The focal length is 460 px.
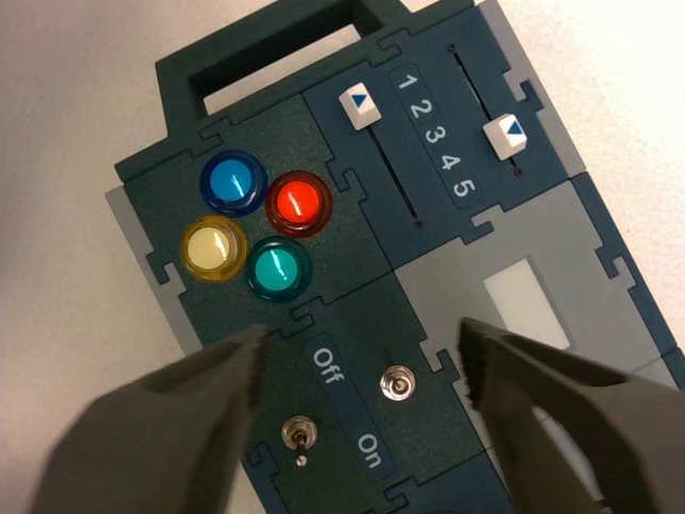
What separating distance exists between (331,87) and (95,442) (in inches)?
7.71

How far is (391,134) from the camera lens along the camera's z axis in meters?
0.22

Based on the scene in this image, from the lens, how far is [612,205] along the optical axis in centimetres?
29.8

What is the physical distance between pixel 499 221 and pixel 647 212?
143 millimetres

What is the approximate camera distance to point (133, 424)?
6.8 cm

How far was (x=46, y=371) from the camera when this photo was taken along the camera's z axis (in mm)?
303

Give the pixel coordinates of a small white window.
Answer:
[523,296]

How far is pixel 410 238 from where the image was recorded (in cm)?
22.3

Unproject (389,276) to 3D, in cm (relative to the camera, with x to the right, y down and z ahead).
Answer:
(2.3, 1.0, 22.2)

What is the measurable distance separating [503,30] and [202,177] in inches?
6.48

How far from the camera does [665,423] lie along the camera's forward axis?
6.8 centimetres

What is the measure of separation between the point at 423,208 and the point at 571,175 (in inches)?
2.94

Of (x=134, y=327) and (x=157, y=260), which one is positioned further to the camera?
(x=134, y=327)

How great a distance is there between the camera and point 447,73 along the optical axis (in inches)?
8.85

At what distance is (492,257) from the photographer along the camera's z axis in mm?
224

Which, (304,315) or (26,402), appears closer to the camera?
(304,315)

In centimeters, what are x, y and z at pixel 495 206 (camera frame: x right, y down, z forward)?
(7.5, -2.5, 22.4)

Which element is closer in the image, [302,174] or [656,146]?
[302,174]
